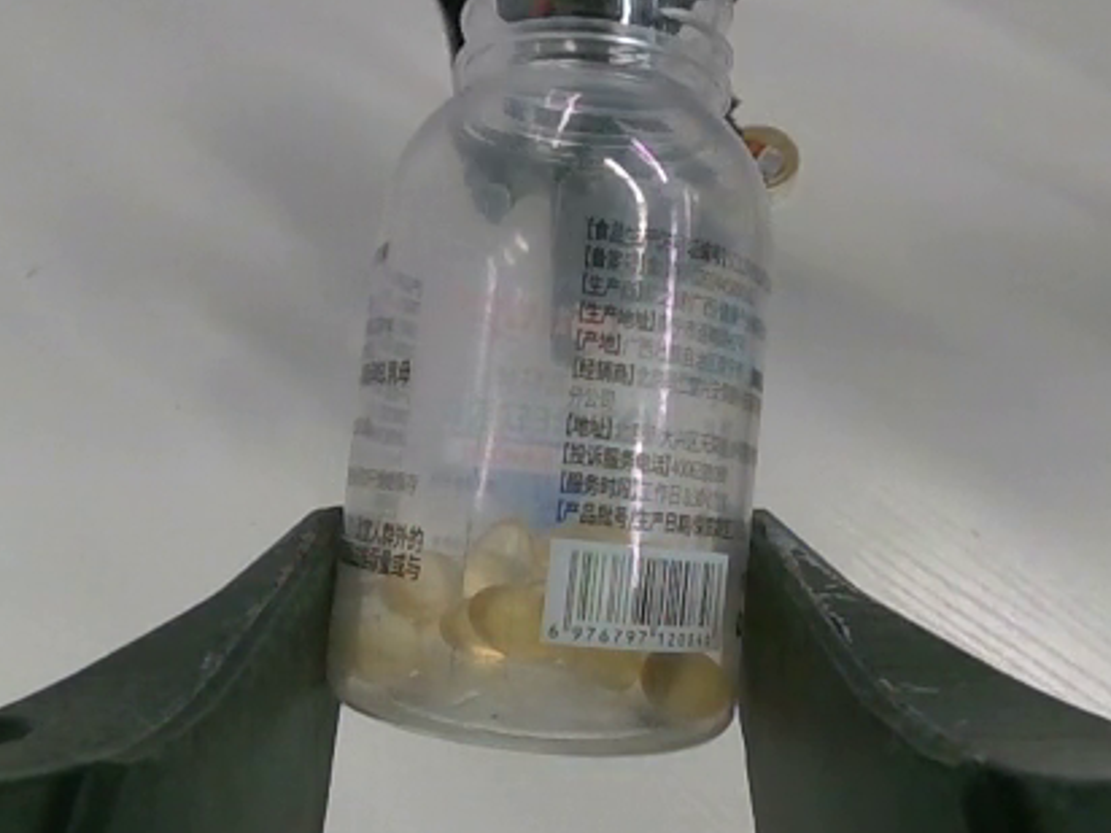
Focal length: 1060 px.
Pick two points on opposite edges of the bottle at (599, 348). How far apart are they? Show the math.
True span: about 4.9 cm
Endpoints: (367, 325), (759, 364)
Span in pixels = sqrt((759 - 367)^2 + (364 - 325)^2) = 394 px
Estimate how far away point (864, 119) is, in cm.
52.3
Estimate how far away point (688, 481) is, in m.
0.12
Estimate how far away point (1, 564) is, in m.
0.46
